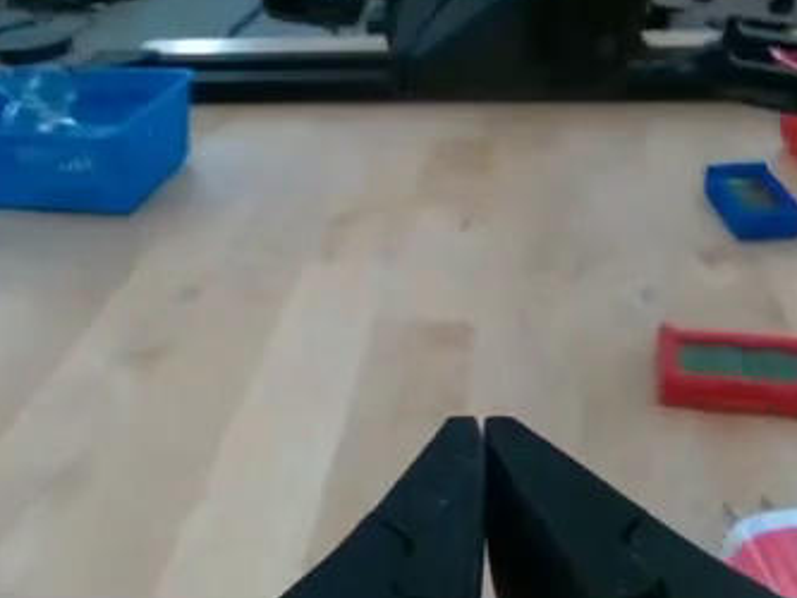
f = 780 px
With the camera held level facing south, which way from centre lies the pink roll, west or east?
West.
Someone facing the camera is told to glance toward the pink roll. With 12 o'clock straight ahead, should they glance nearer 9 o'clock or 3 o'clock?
9 o'clock.
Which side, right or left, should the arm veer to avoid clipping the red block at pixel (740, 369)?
Left.
